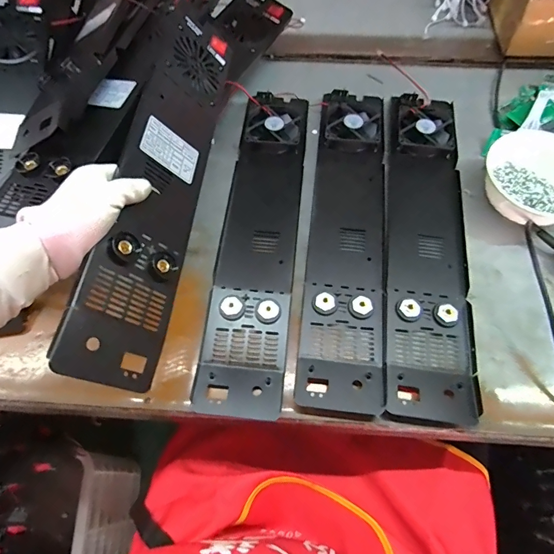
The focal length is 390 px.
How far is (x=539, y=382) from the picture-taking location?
0.446 metres

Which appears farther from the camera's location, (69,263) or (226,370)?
(226,370)

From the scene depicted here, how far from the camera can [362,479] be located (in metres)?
0.514

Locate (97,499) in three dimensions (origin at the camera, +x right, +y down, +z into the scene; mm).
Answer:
(-374, 463, 821)

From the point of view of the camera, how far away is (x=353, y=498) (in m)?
0.493

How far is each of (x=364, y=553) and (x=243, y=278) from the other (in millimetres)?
347

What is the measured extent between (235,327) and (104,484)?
2.155ft

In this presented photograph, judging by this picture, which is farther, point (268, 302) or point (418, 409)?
point (268, 302)

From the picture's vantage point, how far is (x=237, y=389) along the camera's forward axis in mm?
434

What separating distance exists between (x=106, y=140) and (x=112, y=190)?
0.158 metres

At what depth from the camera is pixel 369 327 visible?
0.462 m

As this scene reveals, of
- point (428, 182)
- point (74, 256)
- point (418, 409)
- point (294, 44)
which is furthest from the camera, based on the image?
point (294, 44)

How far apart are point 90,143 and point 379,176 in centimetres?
38.2

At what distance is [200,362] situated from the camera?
0.449 metres

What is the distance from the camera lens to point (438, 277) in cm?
49.4

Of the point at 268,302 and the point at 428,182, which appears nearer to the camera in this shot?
the point at 268,302

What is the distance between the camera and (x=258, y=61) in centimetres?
71.7

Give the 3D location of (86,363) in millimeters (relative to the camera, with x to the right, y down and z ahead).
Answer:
(-163, 74, 337)

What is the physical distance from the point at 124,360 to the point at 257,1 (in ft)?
2.185

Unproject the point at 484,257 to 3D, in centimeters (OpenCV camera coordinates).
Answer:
(27.9, -2.7, 53.0)

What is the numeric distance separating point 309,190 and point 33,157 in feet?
1.128

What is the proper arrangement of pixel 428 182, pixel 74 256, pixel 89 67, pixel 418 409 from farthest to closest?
1. pixel 428 182
2. pixel 89 67
3. pixel 418 409
4. pixel 74 256

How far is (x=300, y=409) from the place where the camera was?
43.4 centimetres
